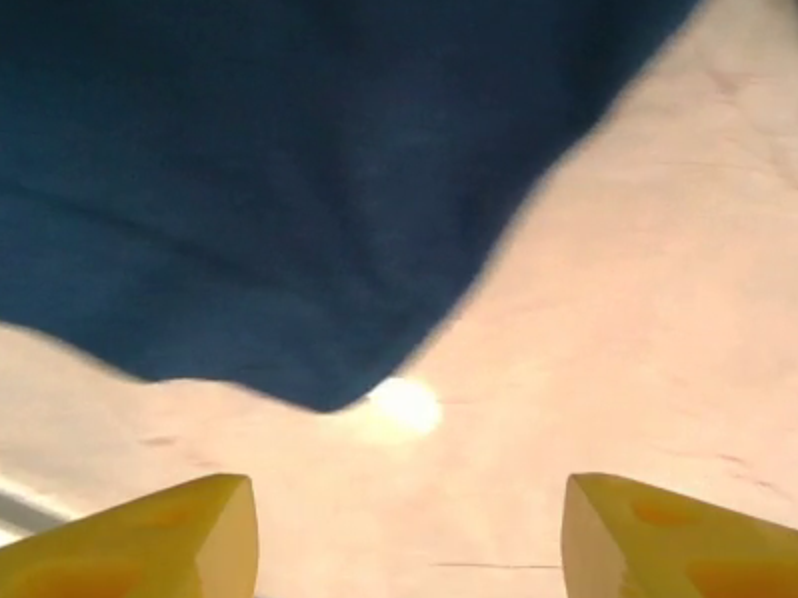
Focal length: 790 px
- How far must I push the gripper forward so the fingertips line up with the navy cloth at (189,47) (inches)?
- 2.3 inches
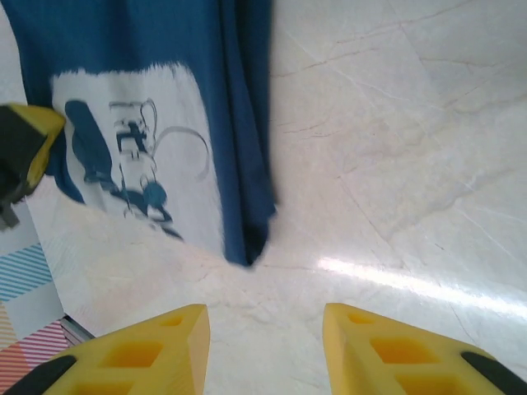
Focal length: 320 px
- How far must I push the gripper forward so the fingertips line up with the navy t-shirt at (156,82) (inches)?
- 5.8 inches
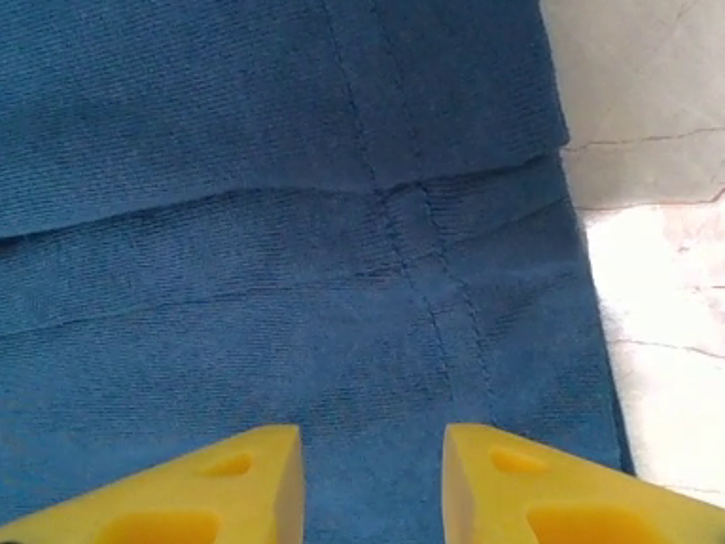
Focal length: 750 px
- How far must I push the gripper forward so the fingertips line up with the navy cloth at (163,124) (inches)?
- 1.7 inches
